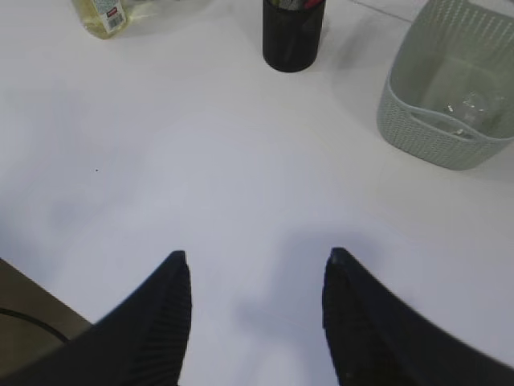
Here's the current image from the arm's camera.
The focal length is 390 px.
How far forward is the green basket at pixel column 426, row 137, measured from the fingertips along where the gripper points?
0.313 m
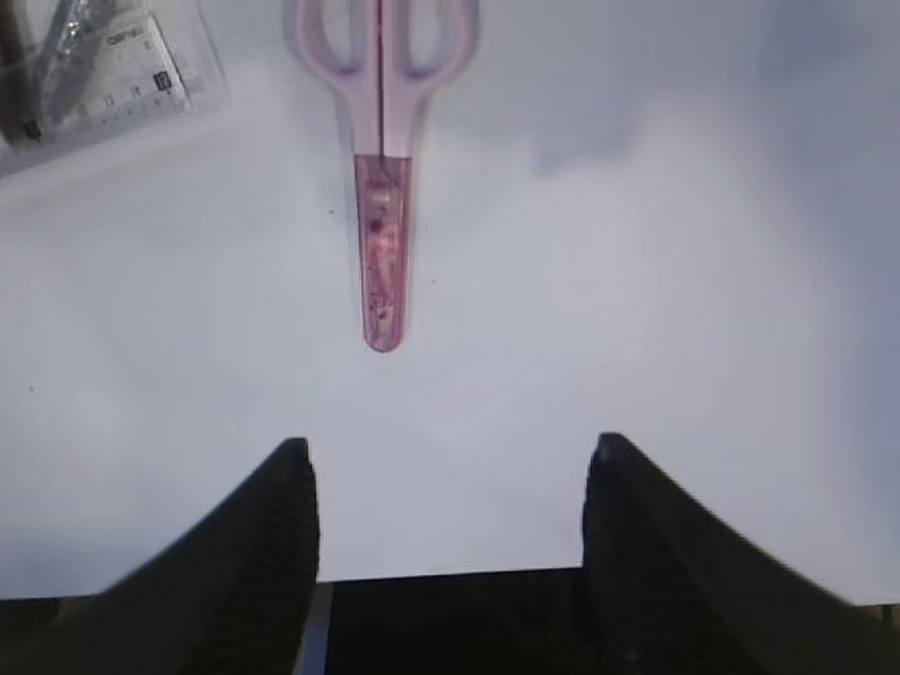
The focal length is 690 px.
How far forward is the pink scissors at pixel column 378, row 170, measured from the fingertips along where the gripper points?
0.120 m
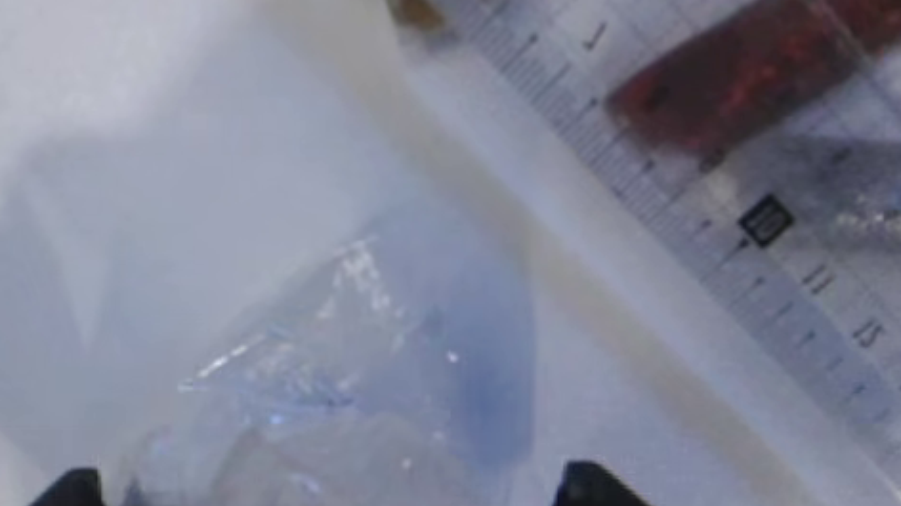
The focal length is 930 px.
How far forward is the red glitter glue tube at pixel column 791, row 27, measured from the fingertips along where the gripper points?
0.011 m
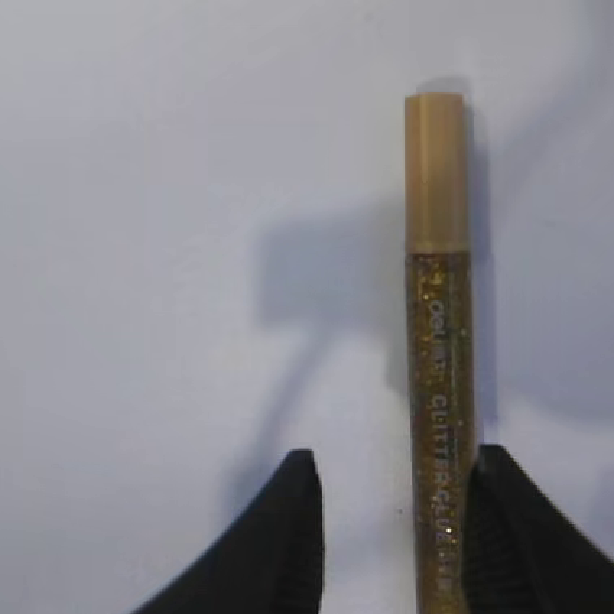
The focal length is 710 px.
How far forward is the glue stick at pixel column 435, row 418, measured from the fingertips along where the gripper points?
0.033 m
